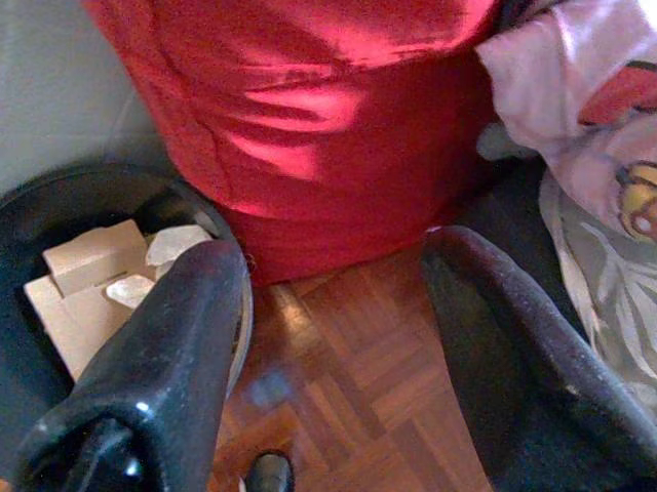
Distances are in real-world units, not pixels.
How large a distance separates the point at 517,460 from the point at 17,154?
18.07 inches

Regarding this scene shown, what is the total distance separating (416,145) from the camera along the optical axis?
38.5 centimetres

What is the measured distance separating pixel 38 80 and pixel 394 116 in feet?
0.94

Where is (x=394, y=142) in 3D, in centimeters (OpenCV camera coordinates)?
(6.1, -8.9, 36.4)

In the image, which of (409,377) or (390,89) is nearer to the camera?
(390,89)

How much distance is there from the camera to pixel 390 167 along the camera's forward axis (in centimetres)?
40.3

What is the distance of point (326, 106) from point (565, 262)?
12.95 inches

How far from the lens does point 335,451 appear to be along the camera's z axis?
0.64 m

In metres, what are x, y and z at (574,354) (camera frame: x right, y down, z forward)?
(0.036, 0.016, 0.059)

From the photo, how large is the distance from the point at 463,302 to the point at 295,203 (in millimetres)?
330

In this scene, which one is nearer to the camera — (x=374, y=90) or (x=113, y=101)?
(x=374, y=90)

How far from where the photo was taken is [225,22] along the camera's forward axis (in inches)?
7.74

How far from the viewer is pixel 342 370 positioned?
0.66 metres

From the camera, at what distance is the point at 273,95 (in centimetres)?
25.0

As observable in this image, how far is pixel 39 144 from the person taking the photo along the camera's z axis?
38.3cm

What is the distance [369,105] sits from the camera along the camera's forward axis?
0.30 metres

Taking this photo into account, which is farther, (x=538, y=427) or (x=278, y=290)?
(x=278, y=290)
